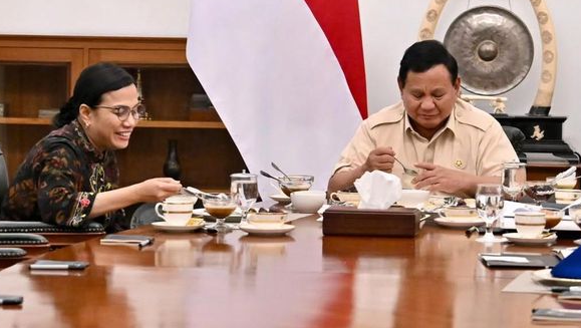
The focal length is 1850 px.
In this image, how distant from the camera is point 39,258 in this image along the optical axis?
139 inches

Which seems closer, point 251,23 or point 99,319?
point 99,319

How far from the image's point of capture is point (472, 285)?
3188 mm

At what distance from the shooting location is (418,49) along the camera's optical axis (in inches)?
269

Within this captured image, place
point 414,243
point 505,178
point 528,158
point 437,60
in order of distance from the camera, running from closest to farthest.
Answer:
1. point 414,243
2. point 505,178
3. point 437,60
4. point 528,158

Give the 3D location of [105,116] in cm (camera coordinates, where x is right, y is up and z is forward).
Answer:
(-58, 15, 579)

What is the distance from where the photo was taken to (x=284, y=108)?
9.40 m

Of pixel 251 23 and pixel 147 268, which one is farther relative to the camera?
pixel 251 23

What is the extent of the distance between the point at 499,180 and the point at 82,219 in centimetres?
177

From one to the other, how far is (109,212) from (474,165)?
1.78m

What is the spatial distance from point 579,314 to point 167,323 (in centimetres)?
58

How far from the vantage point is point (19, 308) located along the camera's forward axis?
2.66 meters

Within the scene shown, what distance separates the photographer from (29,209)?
221 inches

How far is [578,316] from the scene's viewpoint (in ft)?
8.45

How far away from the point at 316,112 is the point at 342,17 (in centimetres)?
53

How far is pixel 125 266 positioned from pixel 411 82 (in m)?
3.44

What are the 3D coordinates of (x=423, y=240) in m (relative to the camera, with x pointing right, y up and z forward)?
(0.32, -0.18, 4.48)

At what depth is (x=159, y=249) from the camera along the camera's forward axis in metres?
3.98

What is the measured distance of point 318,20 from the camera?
9.48 m

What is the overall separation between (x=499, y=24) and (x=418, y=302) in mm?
6948

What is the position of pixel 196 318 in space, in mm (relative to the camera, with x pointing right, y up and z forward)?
(-132, -216, 2584)

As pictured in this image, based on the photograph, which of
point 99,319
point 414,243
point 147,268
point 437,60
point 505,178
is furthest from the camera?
point 437,60

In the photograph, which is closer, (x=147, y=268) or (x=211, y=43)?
(x=147, y=268)
